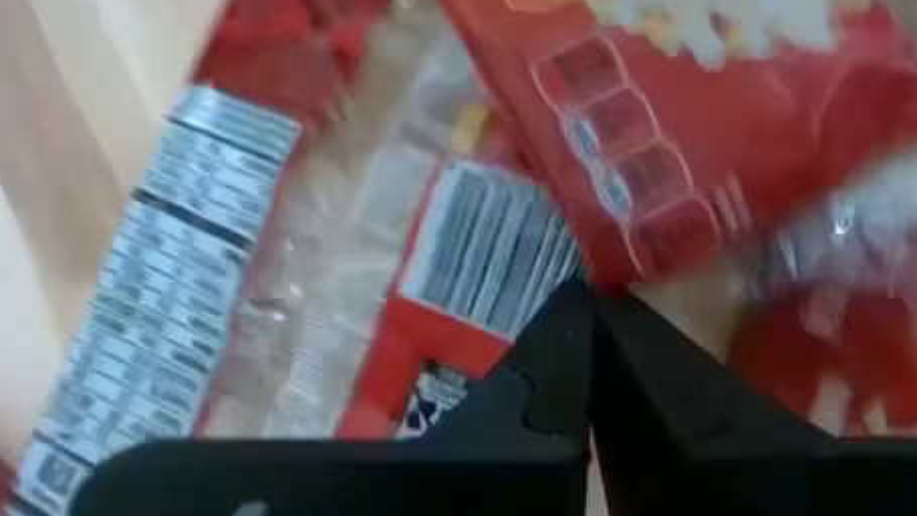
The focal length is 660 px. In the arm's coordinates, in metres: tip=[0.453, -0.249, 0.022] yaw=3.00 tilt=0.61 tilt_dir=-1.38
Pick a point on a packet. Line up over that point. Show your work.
Packet: pixel (263, 103)
Going straight down, the gripper lands at: (594, 313)
Gap right in the image ≈ -0.063 m
Gap up in the image ≈ 0.039 m
Image right, in the arm's axes = (cos(yaw), sin(yaw)) = (cos(3.00), sin(3.00)) = (-0.990, 0.141)
Image up, in the arm's axes = (-sin(yaw), cos(yaw)) = (-0.141, -0.990)
Move = gap right · image right + gap up · image up = -0.063 · (-0.990, 0.141) + 0.039 · (-0.141, -0.990) = (0.057, -0.047) m
Target = tip + move = (0.453, -0.249) + (0.057, -0.047) = (0.510, -0.296) m
Distance to move = √(0.057² + (-0.047)²) = 0.074 m
Lined up before the move (within 0.02 m)? 0.074 ≥ 0.02, so no
